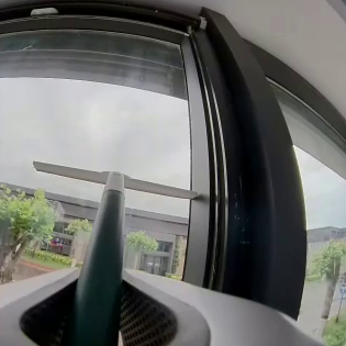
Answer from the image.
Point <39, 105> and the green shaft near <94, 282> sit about 39.1 cm from each other.
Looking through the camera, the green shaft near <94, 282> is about 6.8 cm away.
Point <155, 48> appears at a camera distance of 44.3 cm.
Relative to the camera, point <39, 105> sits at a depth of 27.5 cm.
